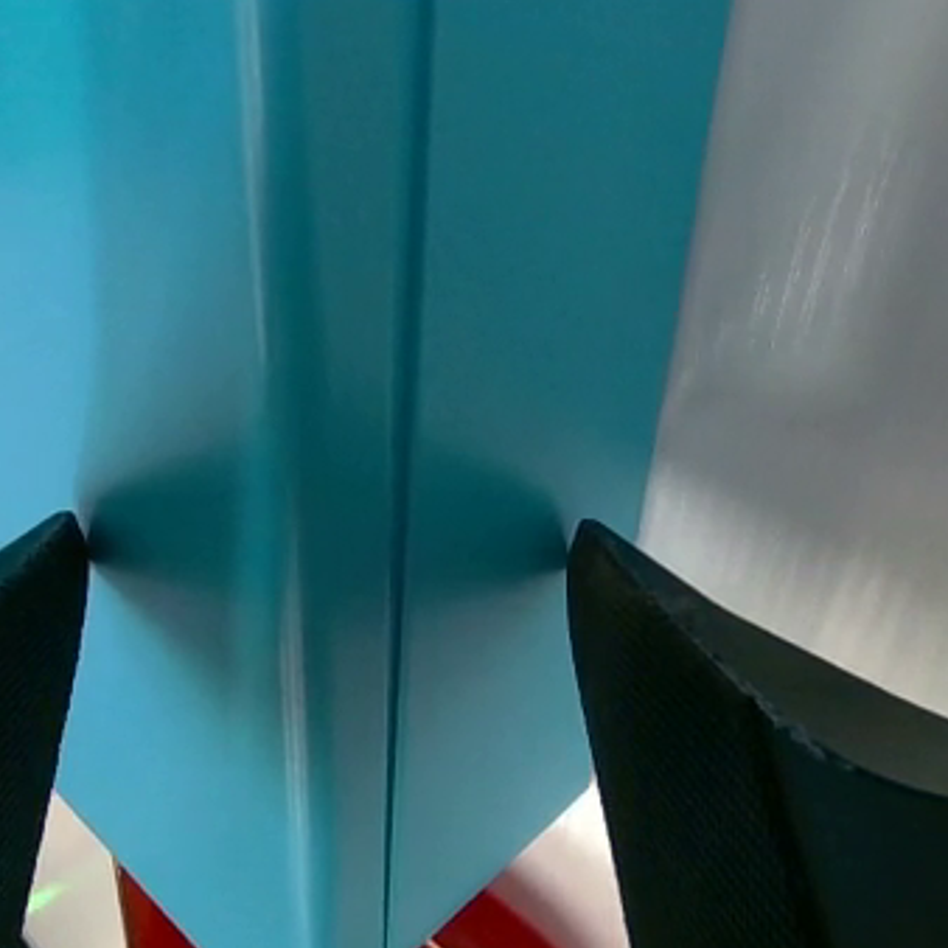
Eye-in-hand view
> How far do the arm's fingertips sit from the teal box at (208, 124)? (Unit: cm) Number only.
7.3
